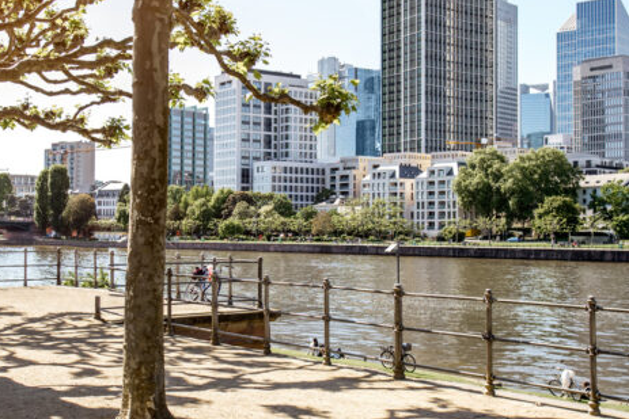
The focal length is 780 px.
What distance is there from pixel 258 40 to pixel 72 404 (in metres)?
6.61

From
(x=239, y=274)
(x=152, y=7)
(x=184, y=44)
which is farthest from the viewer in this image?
(x=239, y=274)

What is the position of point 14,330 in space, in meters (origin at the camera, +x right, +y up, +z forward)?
(-5.75, -2.30, 14.64)

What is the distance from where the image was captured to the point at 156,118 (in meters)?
7.32

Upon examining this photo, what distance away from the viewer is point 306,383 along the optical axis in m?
10.3

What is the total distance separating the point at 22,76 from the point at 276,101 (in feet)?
20.7

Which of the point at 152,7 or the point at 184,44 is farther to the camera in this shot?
the point at 184,44

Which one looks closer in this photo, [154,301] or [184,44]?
[154,301]

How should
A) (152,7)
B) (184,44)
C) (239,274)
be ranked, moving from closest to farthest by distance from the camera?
(152,7) < (184,44) < (239,274)

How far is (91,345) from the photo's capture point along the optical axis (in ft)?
42.4

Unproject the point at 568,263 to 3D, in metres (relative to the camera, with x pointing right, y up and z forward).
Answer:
(25.73, -5.48, 80.02)

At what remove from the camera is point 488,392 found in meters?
9.73

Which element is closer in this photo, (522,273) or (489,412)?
(489,412)

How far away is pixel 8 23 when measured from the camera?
1363 cm

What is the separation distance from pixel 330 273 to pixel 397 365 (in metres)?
54.9

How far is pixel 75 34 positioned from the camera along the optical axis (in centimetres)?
1583

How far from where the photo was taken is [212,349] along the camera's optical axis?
13134 mm

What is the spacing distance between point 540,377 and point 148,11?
620 inches

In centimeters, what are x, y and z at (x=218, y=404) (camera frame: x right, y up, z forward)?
(-109, -219, 872)

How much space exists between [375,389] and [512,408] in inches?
69.7

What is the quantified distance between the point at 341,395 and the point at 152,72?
178 inches

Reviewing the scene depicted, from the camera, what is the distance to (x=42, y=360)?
11.4 m

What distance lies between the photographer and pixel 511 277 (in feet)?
201
